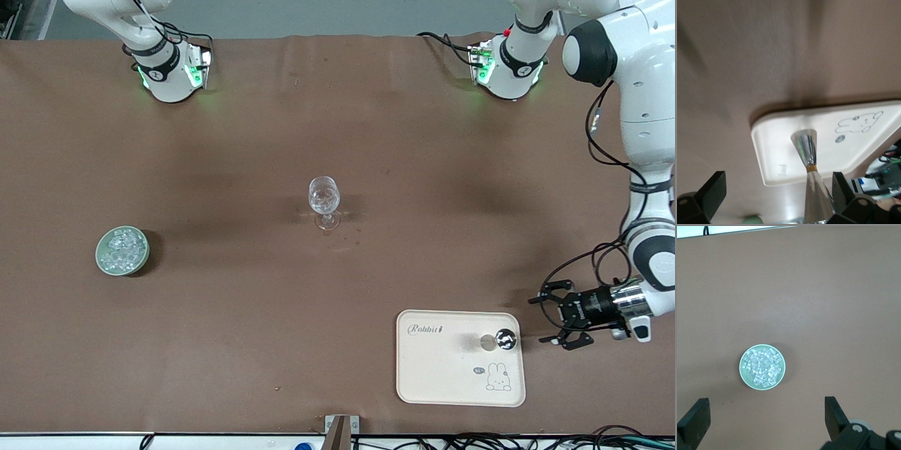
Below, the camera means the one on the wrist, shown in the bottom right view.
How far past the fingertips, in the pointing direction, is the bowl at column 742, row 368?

Roughly 40.7 centimeters.

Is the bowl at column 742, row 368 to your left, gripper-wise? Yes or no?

Yes.

